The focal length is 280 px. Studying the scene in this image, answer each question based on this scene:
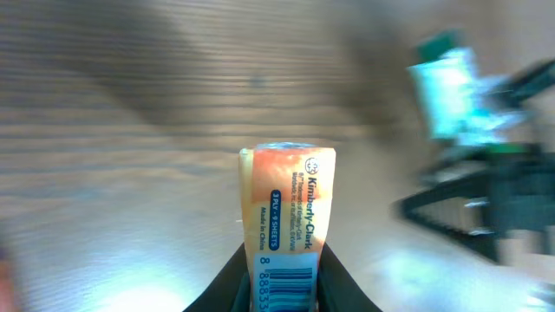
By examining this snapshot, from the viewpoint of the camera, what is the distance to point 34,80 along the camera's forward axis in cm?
19.9

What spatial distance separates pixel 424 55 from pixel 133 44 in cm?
44.5

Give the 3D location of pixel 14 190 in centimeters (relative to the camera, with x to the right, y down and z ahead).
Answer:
(-17.9, 2.3, 18.8)

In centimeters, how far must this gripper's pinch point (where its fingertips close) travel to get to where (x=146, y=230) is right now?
17.4

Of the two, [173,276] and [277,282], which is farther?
[173,276]

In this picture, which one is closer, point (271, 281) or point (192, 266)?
point (271, 281)

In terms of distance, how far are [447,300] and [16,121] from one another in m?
0.580

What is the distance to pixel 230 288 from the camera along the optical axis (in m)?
0.064

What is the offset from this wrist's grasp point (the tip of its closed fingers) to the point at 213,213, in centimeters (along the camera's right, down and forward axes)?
(-6.0, 1.9, 16.5)

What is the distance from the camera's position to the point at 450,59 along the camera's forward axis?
1.633 feet

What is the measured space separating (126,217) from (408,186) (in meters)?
0.371

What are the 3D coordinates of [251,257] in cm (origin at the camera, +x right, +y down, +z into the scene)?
(-0.8, 2.7, 7.5)

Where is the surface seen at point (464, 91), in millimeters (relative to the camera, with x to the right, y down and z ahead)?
(323, -114, 488)

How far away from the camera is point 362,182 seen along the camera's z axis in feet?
1.209

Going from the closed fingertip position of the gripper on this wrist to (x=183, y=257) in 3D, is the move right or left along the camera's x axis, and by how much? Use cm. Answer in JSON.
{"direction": "left", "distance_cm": 8.2}

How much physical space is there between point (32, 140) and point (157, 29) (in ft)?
0.434

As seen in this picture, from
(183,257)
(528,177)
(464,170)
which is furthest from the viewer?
(464,170)

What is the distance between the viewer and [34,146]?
0.196 m

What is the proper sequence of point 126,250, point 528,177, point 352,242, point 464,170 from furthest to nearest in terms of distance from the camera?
1. point 352,242
2. point 464,170
3. point 126,250
4. point 528,177

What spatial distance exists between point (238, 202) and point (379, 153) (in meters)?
0.219

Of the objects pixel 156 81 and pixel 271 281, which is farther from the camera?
pixel 156 81

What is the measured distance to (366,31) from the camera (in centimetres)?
40.4

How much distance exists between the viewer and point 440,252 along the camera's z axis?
1.482 ft

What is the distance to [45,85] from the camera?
20.2cm

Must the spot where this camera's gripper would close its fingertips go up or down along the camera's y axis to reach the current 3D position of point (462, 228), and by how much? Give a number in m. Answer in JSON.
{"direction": "down", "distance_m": 0.021}

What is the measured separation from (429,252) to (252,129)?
13.68 inches

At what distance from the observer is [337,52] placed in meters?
0.368
